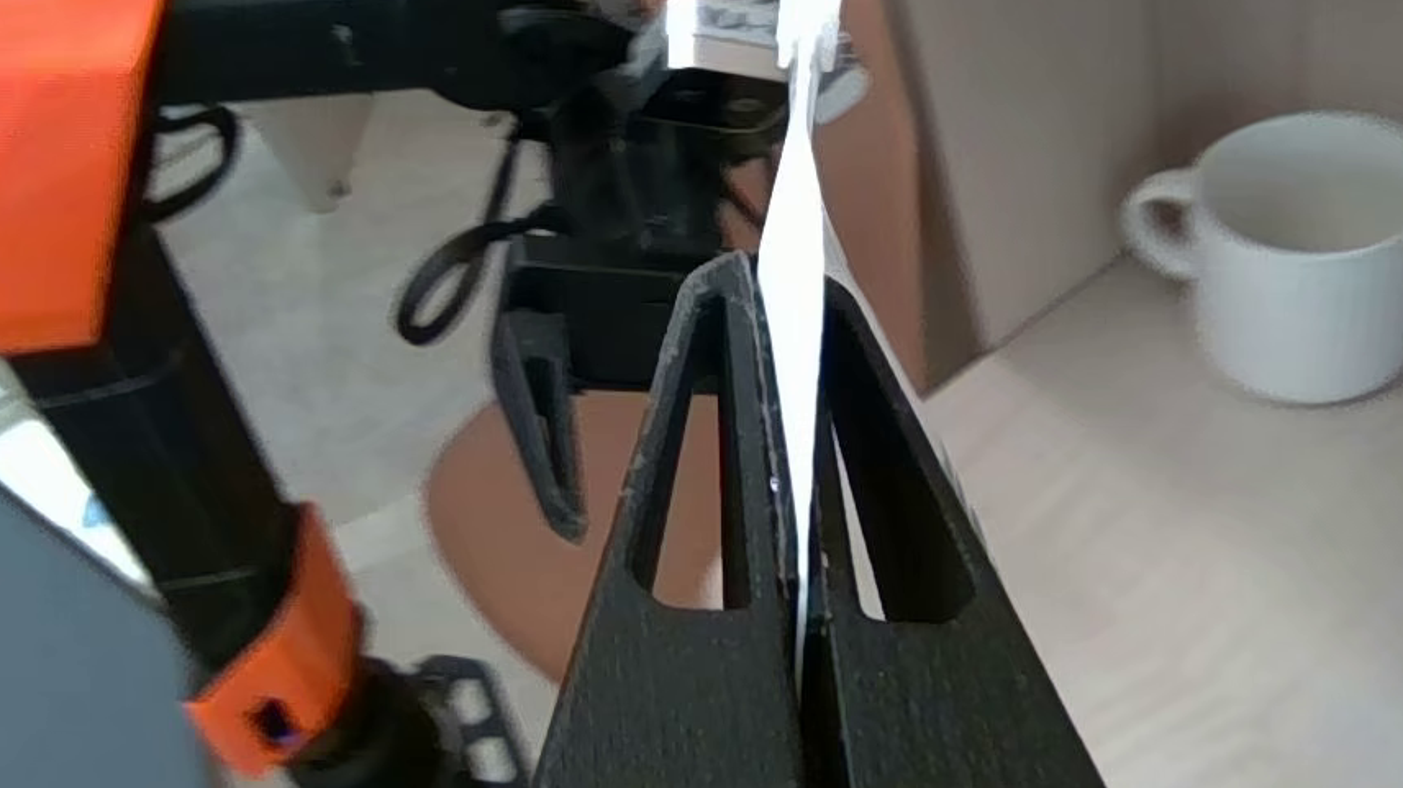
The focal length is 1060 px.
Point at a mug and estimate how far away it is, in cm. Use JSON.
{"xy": [1307, 259], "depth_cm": 40.4}
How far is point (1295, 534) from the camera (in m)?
0.43
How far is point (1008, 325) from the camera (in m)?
0.53
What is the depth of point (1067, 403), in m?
0.51
